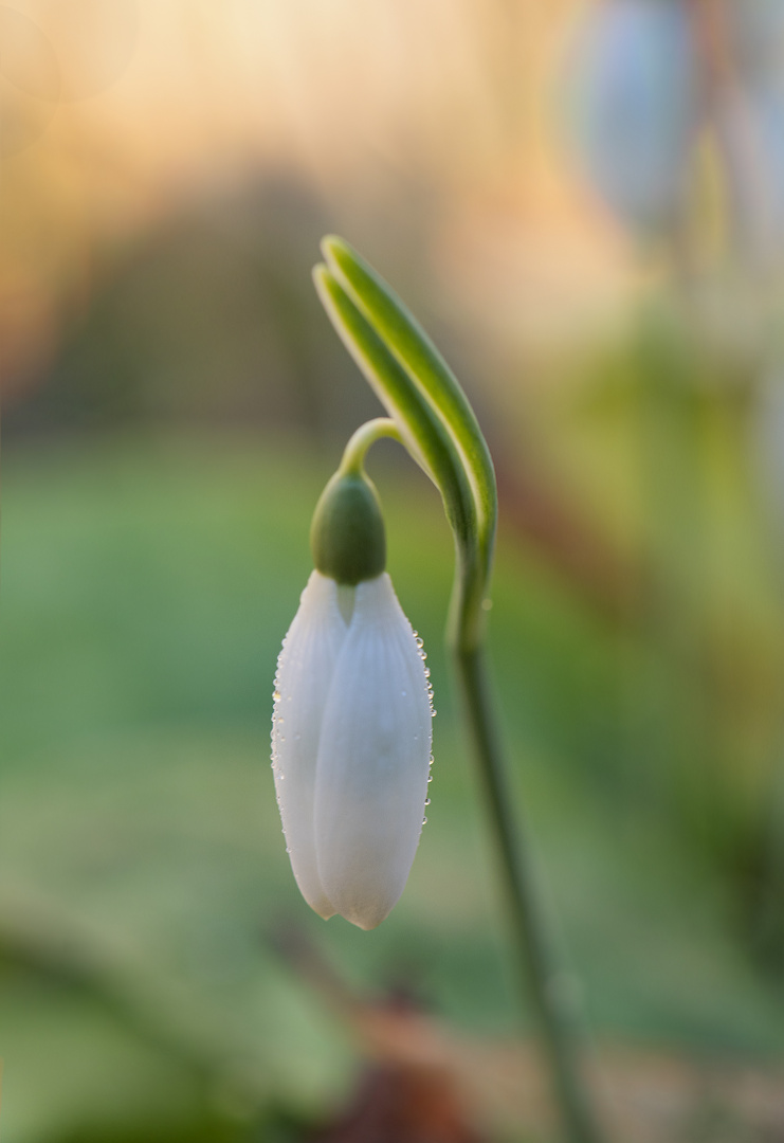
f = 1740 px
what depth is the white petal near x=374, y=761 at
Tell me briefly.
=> Its depth is about 110 mm.
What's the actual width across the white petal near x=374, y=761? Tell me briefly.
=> Around 7 mm across.
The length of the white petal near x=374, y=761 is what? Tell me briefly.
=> Probably 23 mm.
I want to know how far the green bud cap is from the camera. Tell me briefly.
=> The green bud cap sits about 110 mm away.
